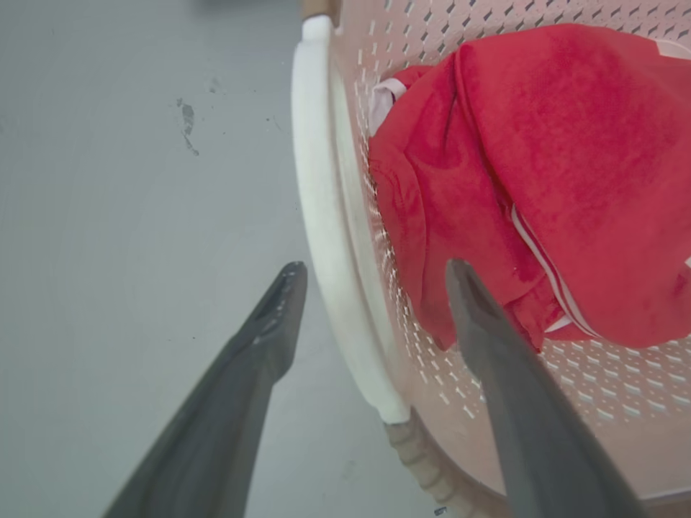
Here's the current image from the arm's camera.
Input: Can you tell how far pixel (640,257) is from the camera? Use a full sentence.
Output: Measured from the camera, pixel (640,257) is 18.3 centimeters away.
Input: Let me know the depth of pixel (93,203). Use a full sentence.
Output: From the viewpoint of this photo, pixel (93,203) is 32.9 centimeters away.
Input: is pixel (65,121) closer than 10 centimeters to the camera
Output: no
